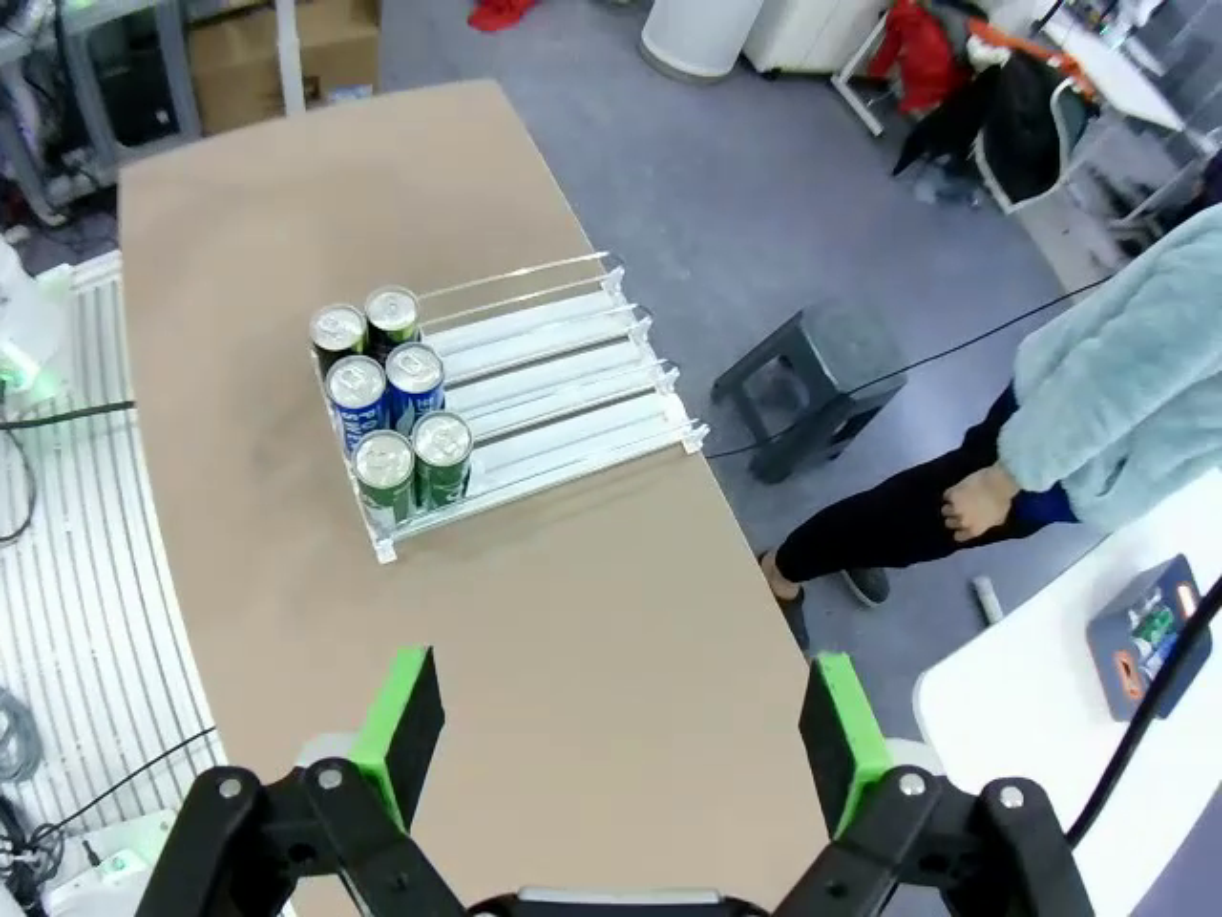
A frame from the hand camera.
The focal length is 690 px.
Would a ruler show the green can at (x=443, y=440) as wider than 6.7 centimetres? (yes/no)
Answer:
no
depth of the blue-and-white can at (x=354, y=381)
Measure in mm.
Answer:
569
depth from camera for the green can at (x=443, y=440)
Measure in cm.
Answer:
57.1
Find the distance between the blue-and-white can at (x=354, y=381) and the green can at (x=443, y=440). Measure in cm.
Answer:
9.8
